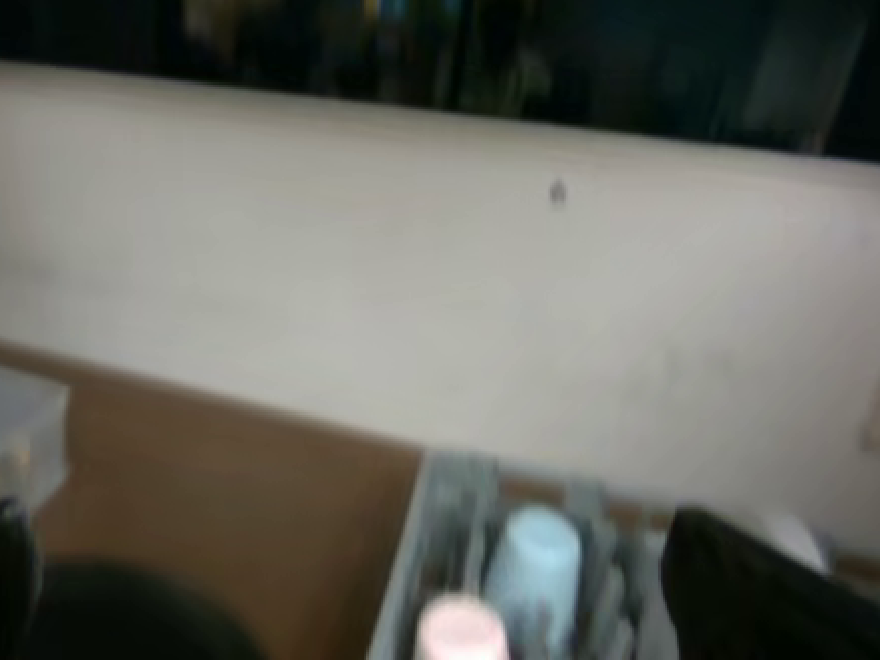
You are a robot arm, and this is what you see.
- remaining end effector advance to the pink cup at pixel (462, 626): 22.5cm
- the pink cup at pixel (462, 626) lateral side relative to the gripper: Right
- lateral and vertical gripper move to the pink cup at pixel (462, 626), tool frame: 7.4cm to the right, then 30.1cm down
